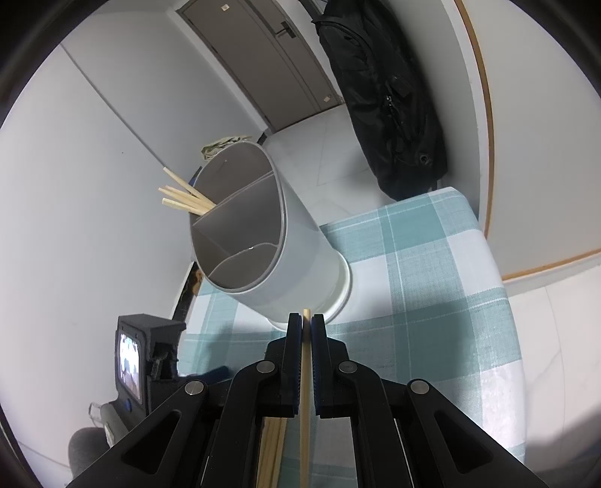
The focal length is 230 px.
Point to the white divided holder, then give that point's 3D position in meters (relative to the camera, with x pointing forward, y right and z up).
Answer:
(292,255), at (0.176, -0.011, 0.004)

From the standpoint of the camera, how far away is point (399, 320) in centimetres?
20.4

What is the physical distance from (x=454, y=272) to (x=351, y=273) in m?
0.12

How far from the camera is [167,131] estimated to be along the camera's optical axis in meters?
1.18

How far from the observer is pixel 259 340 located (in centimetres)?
27.4

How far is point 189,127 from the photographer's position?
1364mm

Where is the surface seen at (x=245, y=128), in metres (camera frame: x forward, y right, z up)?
(2.033, -0.636, 1.348)

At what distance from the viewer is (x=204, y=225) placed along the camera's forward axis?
0.702 feet

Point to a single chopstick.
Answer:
[305,394]

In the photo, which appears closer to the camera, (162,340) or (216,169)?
(162,340)

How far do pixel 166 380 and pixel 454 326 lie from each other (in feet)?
0.77

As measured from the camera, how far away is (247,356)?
26.7 cm

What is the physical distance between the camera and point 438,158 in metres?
0.35

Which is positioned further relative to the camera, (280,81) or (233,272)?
(280,81)

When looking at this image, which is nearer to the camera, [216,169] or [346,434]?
[346,434]

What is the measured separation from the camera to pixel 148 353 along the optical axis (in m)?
0.11

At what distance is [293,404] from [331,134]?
1.85 metres

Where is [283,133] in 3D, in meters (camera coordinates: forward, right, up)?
(2.192, -0.250, 1.359)

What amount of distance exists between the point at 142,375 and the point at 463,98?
1.297ft
